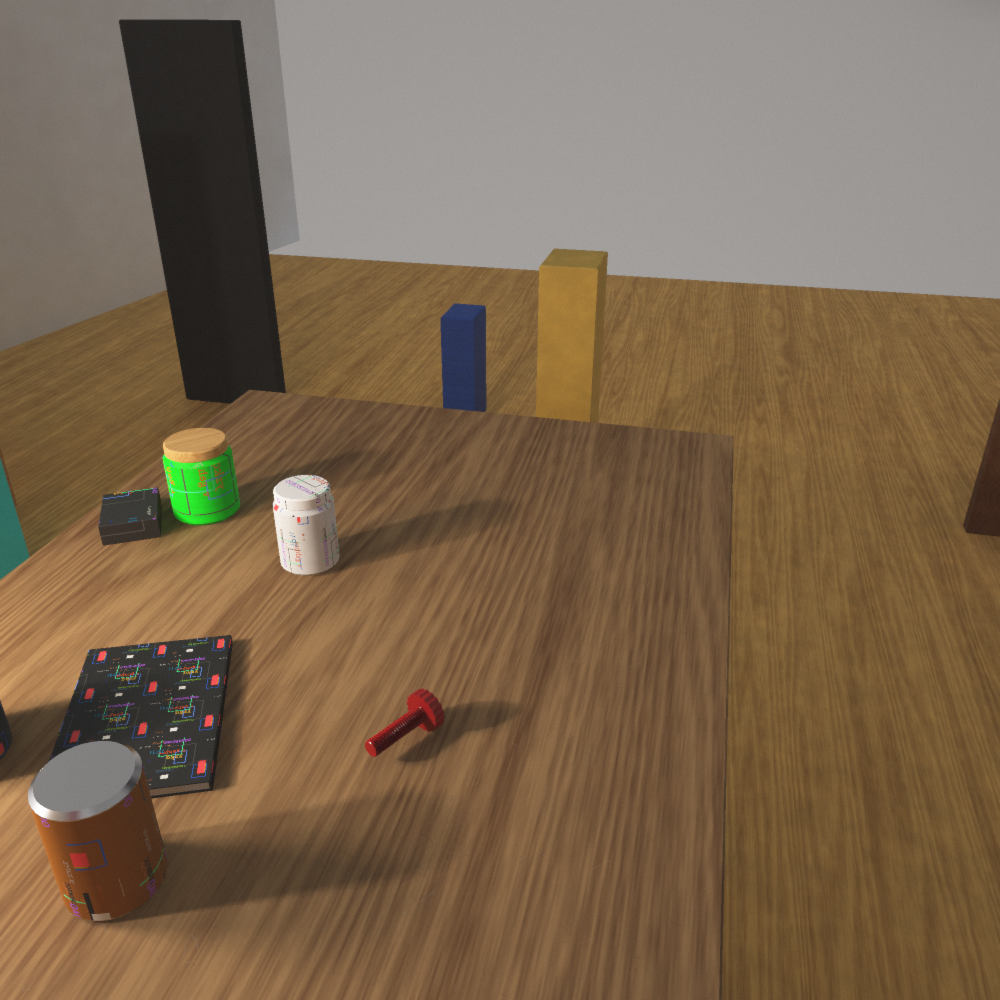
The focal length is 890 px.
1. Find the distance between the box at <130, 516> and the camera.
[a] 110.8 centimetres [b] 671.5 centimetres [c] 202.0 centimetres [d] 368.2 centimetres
a
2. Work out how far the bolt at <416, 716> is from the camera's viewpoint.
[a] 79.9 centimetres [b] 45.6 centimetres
a
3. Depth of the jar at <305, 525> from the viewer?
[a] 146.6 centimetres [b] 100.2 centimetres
b
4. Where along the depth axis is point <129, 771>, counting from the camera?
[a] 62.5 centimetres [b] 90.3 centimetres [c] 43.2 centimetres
a
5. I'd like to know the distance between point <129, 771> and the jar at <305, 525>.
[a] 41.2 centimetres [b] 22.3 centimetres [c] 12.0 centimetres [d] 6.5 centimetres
a
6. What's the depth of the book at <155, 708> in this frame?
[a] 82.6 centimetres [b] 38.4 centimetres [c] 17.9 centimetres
a
